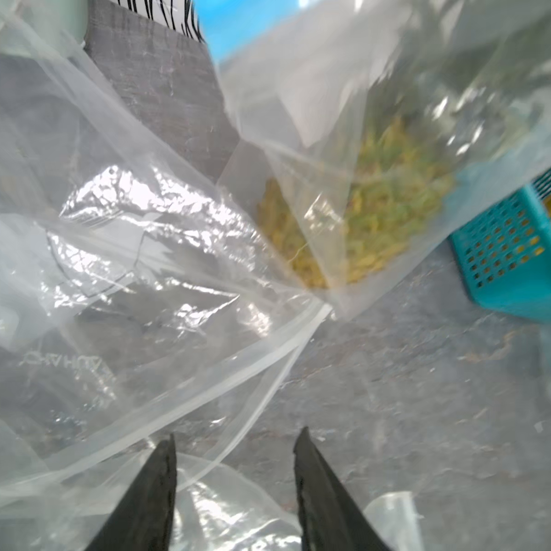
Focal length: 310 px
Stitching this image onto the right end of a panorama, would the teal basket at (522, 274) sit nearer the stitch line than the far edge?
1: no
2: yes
1

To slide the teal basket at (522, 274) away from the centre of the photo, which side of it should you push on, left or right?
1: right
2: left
2

